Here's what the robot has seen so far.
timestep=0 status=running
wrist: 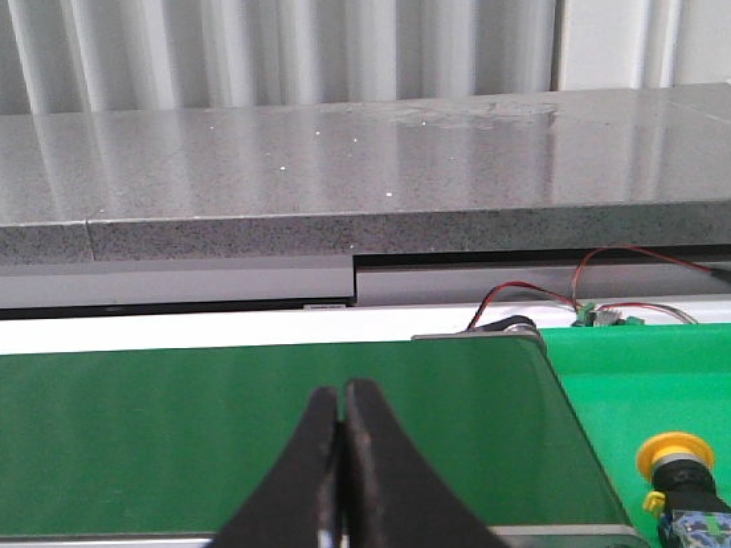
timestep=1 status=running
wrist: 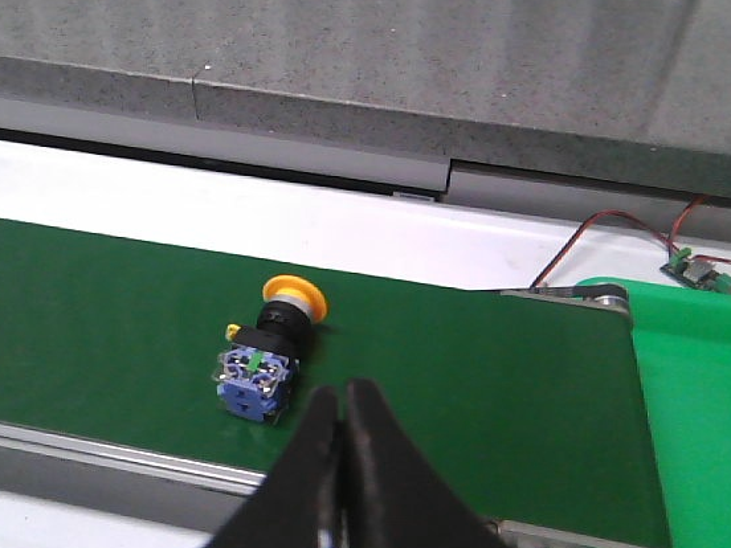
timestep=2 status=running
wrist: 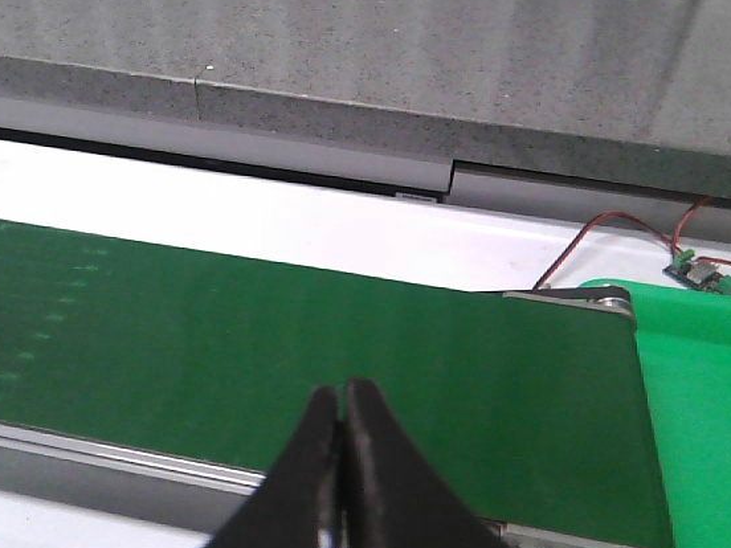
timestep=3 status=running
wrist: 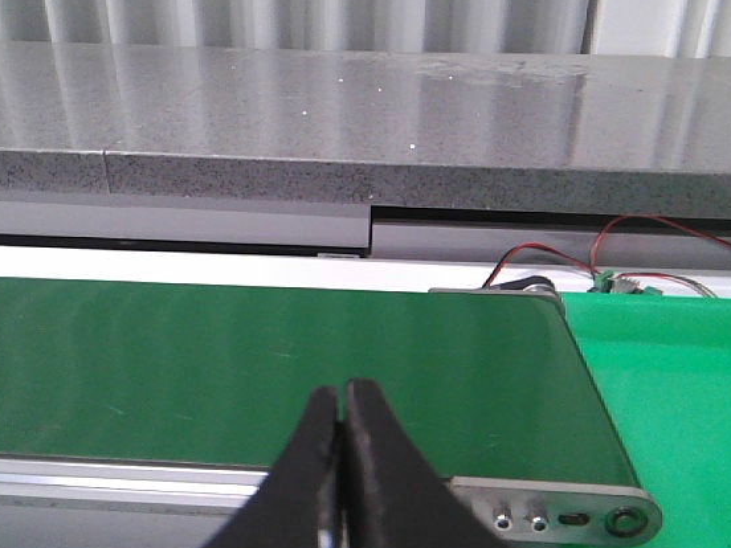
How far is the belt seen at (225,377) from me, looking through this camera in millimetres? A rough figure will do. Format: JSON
{"estimate_mm": 318}
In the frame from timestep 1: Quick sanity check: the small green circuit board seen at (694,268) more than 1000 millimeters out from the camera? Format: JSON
{"estimate": false}
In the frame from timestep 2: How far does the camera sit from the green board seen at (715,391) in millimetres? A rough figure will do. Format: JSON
{"estimate_mm": 458}
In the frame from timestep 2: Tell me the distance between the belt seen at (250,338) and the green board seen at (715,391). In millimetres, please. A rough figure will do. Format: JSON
{"estimate_mm": 317}
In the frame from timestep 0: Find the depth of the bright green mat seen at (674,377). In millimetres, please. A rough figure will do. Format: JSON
{"estimate_mm": 479}
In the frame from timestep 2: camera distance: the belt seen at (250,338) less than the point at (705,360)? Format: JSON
{"estimate": true}
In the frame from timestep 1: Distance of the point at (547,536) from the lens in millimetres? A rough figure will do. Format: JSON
{"estimate_mm": 300}
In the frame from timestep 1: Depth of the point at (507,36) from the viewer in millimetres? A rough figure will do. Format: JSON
{"estimate_mm": 662}
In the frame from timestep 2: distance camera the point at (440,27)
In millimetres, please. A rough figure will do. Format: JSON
{"estimate_mm": 670}
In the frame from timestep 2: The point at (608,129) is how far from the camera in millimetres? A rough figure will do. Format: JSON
{"estimate_mm": 530}
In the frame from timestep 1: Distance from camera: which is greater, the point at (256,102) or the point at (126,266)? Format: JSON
{"estimate": "point at (256,102)"}
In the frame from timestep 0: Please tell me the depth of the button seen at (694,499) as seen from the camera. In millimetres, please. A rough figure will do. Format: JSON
{"estimate_mm": 337}
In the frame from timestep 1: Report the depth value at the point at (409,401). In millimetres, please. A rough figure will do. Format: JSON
{"estimate_mm": 351}
